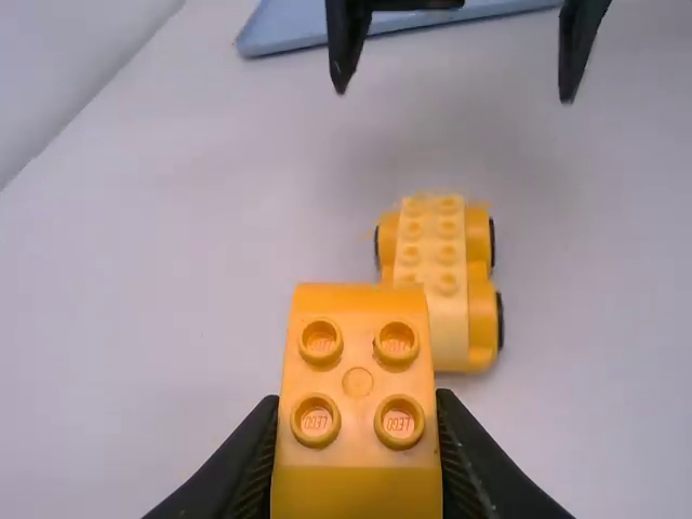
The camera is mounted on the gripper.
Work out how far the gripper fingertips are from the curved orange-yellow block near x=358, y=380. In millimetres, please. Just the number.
13
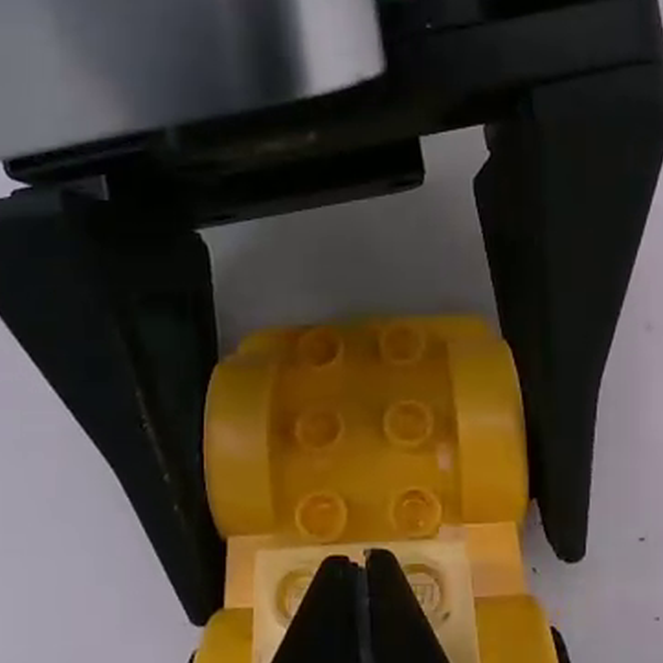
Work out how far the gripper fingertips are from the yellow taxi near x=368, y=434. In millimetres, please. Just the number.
25
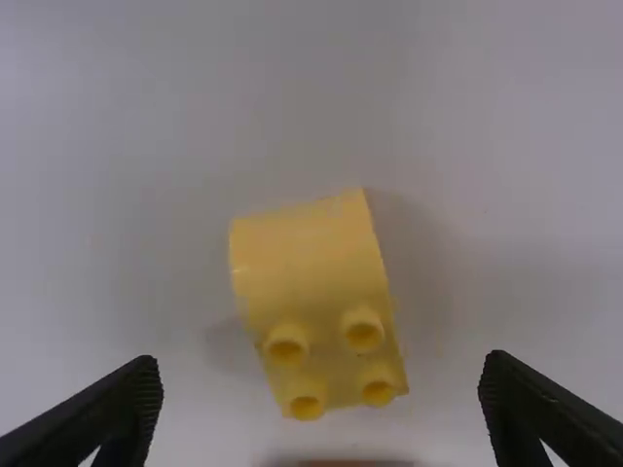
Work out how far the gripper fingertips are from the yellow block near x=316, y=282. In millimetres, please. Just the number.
30
